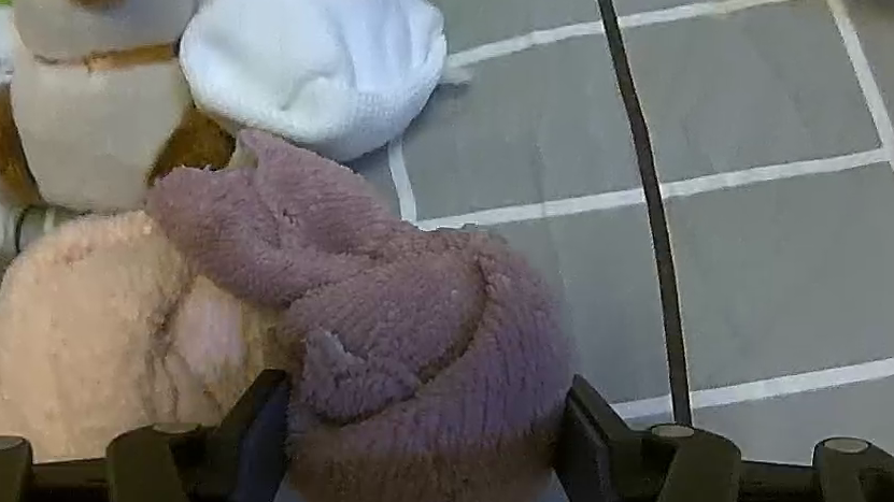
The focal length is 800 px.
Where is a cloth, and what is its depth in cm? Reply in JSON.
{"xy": [304, 42], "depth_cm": 19.2}
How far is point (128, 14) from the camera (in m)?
0.18
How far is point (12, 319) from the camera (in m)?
0.18
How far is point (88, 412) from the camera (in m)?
0.17
